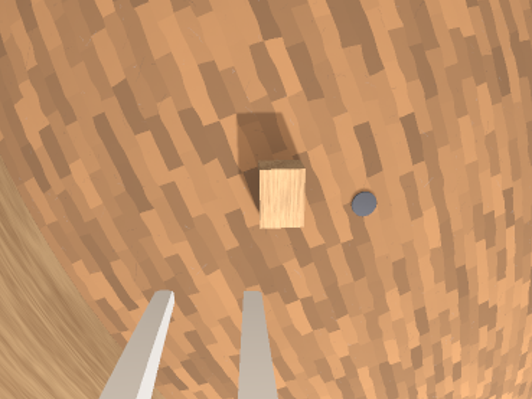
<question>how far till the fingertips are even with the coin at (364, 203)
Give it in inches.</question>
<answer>Roughly 7.6 in</answer>
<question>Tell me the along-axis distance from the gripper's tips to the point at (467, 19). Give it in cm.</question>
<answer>Roughly 20.7 cm</answer>
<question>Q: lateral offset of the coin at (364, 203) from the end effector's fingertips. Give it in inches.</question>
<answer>4.4 in right</answer>
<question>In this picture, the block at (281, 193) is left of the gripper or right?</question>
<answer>Right</answer>
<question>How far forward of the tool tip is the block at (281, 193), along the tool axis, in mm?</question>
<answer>Roughly 165 mm</answer>
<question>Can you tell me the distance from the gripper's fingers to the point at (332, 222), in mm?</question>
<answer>Roughly 223 mm</answer>
